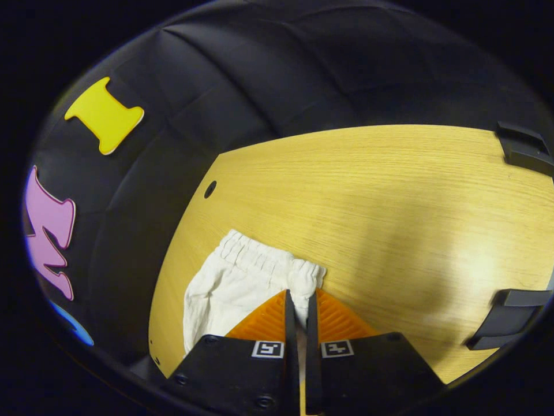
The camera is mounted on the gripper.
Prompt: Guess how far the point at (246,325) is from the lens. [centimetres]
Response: 8.4 centimetres.

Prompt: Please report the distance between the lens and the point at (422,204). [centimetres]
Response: 12.1 centimetres.

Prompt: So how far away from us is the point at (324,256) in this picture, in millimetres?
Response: 164 millimetres.

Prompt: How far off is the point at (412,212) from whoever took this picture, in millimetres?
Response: 125 millimetres.

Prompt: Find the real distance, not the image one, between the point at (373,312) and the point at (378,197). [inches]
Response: 4.6 inches.

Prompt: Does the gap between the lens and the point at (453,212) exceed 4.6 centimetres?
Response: Yes.

